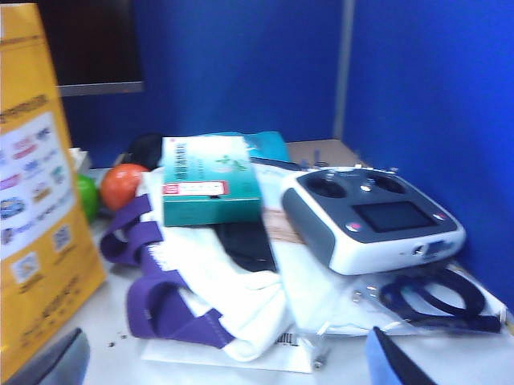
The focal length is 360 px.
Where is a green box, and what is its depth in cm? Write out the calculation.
Position in the image: (210, 184)
Endpoints: (163, 182), (255, 177)
Apparent size = √((255 − 163)² + (182 − 177)²) = 92 px
Physical size ≈ 10.3 cm
Depth = focal length × physical size ÷ apparent size = 360 × 10.3 ÷ 92 = 40.3 cm
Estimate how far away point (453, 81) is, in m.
0.401
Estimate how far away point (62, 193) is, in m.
0.319
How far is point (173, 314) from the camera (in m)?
0.320
